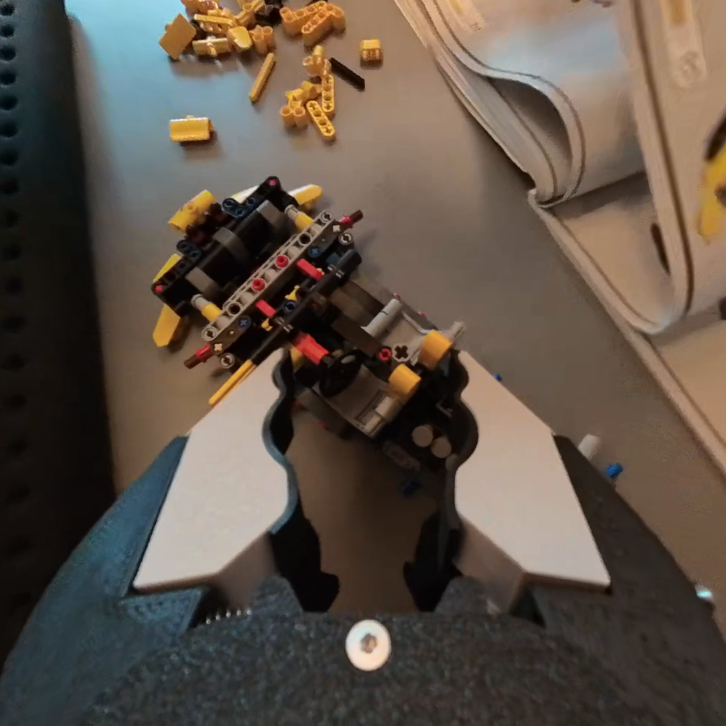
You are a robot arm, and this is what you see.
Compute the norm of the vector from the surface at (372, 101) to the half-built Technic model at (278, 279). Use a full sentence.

The segment joining the surface at (372, 101) and the half-built Technic model at (278, 279) has a length of 0.153 m.

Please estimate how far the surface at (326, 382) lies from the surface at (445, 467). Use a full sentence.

The vector from the surface at (326, 382) to the surface at (445, 467) has a length of 0.060 m.

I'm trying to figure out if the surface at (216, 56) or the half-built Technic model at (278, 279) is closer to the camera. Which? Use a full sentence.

Between the surface at (216, 56) and the half-built Technic model at (278, 279), the one closer to the camera is the half-built Technic model at (278, 279).

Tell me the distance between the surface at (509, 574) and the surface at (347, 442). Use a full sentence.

distance from the surface at (509, 574) to the surface at (347, 442) is roughly 0.122 m

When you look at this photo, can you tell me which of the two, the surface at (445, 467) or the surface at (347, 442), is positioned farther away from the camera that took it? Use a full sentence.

Of the surface at (445, 467) and the surface at (347, 442), the one sitting further away is the surface at (347, 442).

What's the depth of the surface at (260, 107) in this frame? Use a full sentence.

Measured from the camera, the surface at (260, 107) is 0.258 m away.

